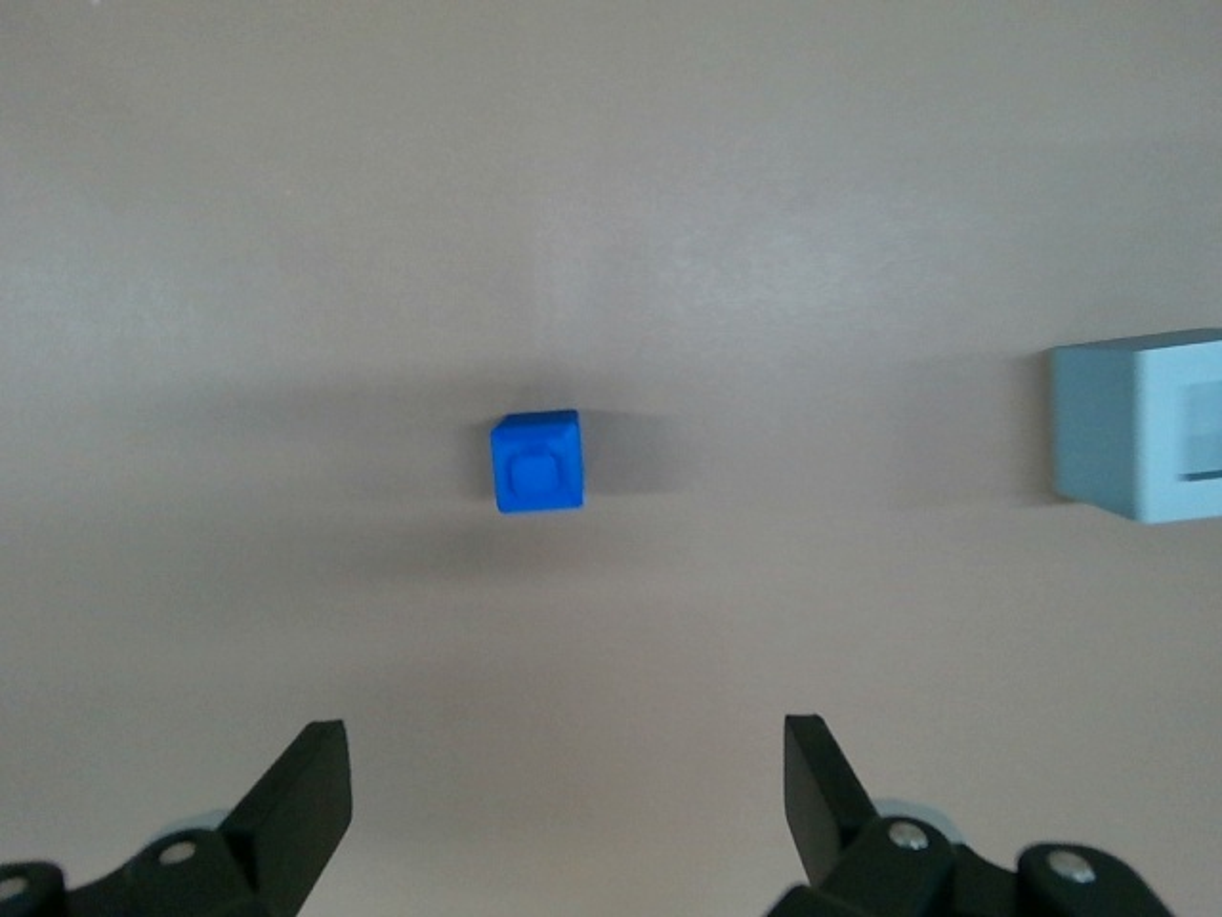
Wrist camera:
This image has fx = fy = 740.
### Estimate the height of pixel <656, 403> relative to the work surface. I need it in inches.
0.0 inches

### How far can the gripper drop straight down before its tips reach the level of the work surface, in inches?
12.1 inches

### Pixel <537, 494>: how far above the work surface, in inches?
2.9 inches

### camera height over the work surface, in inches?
17.8 inches

